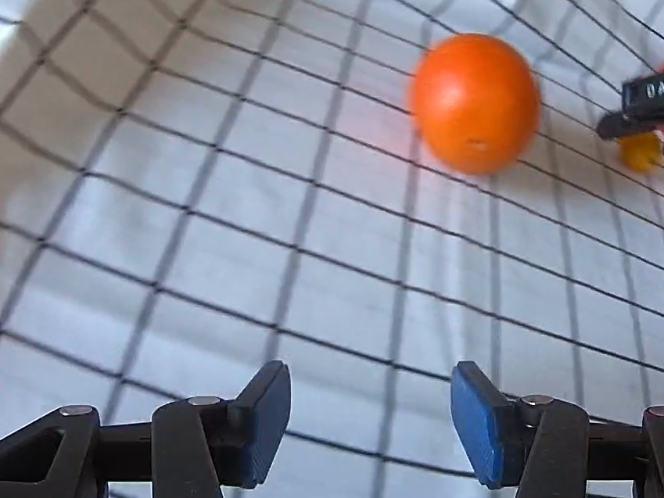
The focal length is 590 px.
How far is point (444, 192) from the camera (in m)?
0.301
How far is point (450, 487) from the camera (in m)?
0.204
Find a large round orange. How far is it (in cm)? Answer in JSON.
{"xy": [476, 102], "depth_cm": 26.6}
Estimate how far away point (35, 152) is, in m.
0.214
